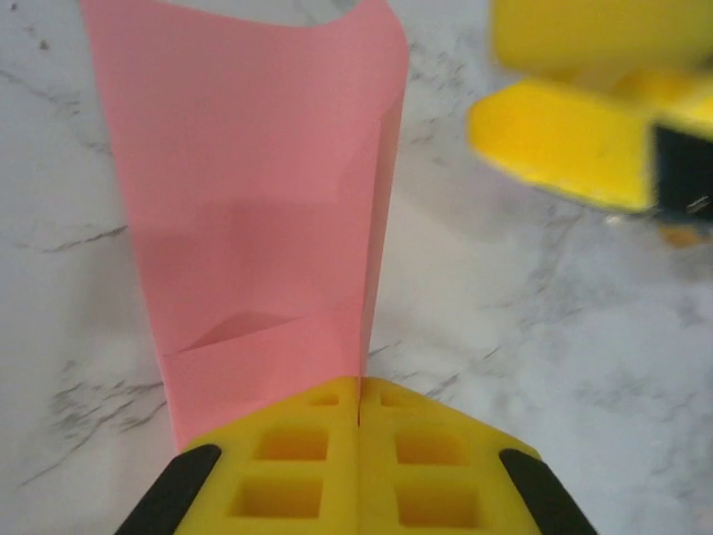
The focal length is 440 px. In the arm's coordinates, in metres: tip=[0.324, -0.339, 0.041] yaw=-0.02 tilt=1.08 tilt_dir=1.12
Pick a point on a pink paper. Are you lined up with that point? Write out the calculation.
Pink paper: pixel (253, 130)
Spot straight below the gripper: (289, 410)
Gap right in the picture: about -0.022 m
Gap up in the picture: about 0.081 m
Picture right, in the arm's axes = (cos(yaw), sin(yaw)) = (cos(-0.02), sin(-0.02)) = (1.000, -0.020)
Picture up, in the arm's axes = (-sin(yaw), cos(yaw)) = (0.020, 1.000)
Move = gap right * picture right + gap up * picture up = -0.022 * (1.000, -0.020) + 0.081 * (0.020, 1.000) = (-0.020, 0.081) m
New position = tip + move = (0.324, -0.339) + (-0.020, 0.081) = (0.304, -0.258) m
Distance to move = sqrt((-0.020)^2 + 0.081^2) = 0.083 m
Lined up (within 0.02 m)? 0.083 >= 0.02, so no
